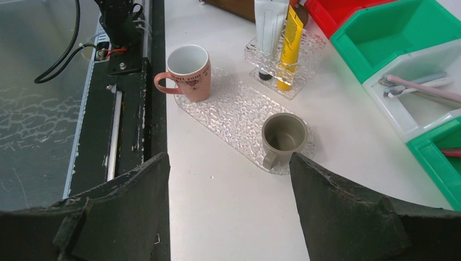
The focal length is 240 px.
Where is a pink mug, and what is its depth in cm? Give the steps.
Location: (187, 61)
Edge pixels: (166, 64), (210, 78)
Size in pixels = √((210 - 166)² + (78 - 64)²) = 46 px
Real size ≈ 7.4 cm
Depth = focal length × real size / size in pixels = 240 × 7.4 / 46 = 38.6 cm
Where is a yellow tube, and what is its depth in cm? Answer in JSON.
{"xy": [293, 31], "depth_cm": 32.9}
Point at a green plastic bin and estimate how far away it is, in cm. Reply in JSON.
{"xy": [392, 29], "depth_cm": 48.0}
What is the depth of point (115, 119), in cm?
43.4
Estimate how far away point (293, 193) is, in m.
0.35
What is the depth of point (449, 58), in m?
0.40
